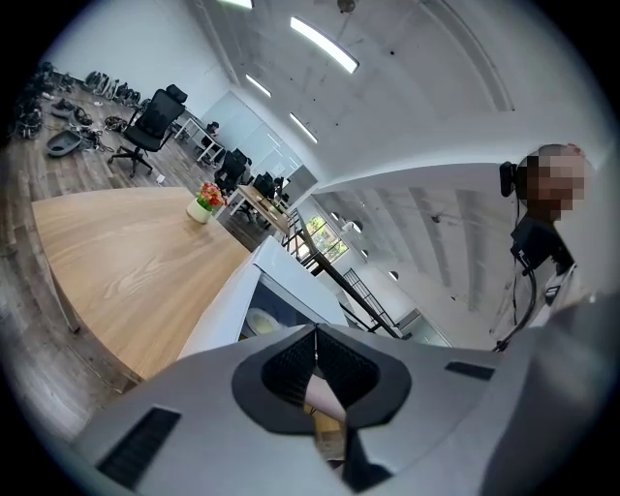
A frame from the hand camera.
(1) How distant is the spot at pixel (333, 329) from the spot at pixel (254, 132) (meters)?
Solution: 5.740 m
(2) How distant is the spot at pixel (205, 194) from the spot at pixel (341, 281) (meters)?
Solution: 1.387 m
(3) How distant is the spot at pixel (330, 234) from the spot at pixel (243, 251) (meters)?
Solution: 5.084 m
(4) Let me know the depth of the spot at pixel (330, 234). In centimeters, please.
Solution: 573.0 cm
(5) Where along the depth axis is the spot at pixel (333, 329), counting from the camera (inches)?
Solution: 3.7 in
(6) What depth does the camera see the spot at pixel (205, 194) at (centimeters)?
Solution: 55.8 cm
